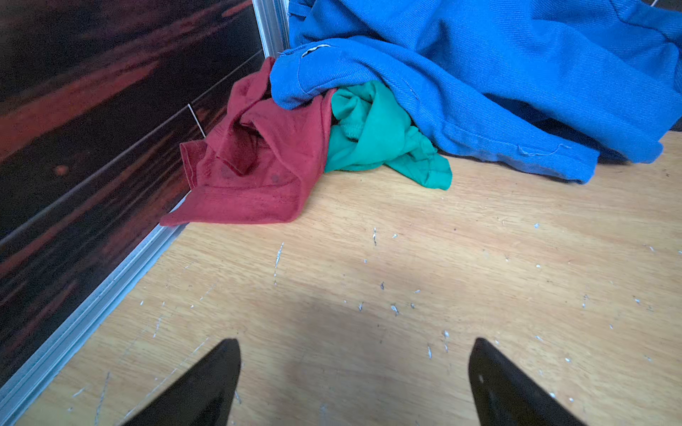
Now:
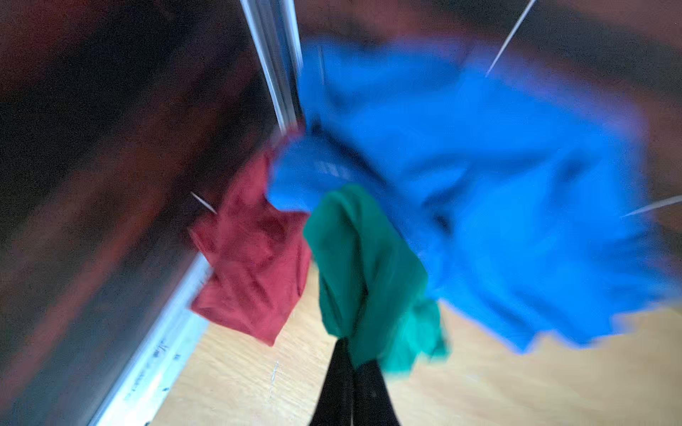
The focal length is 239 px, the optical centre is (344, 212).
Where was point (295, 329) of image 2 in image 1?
[303, 211]
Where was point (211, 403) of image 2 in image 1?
[189, 300]
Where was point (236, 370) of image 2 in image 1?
[226, 259]
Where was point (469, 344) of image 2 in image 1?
[524, 197]
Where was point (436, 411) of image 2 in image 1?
[515, 267]
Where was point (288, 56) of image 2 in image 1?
out of view
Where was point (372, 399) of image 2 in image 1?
on the gripper
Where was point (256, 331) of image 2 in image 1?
[253, 204]
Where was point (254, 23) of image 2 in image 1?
out of view
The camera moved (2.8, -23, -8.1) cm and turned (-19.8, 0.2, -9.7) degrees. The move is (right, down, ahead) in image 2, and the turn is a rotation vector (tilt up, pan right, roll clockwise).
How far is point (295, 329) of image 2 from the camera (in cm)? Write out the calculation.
Same point in image 1: (303, 211)
Lens distortion: small, but non-square pixels can throw off triangulation
Depth by eye ≈ 30.5 cm
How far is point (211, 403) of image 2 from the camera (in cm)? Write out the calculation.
Same point in image 1: (189, 300)
Lens distortion: small, but non-square pixels can throw off triangulation
Depth by eye ≈ 27.5 cm
